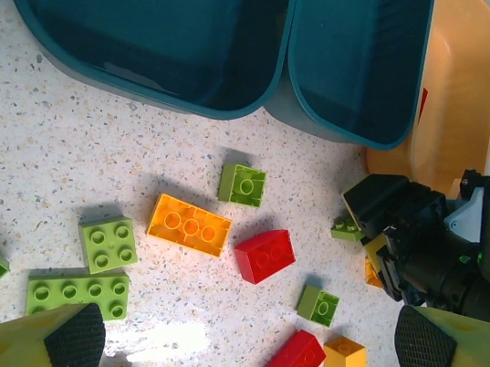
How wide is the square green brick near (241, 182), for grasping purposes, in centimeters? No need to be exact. I'd say 4 centimeters.
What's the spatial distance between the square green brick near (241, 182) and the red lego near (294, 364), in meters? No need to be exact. Just about 0.18 meters.
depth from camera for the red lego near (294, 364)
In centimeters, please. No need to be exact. Looks like 33 centimeters.
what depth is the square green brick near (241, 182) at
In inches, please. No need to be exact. The camera is 11 inches from the square green brick near (241, 182).
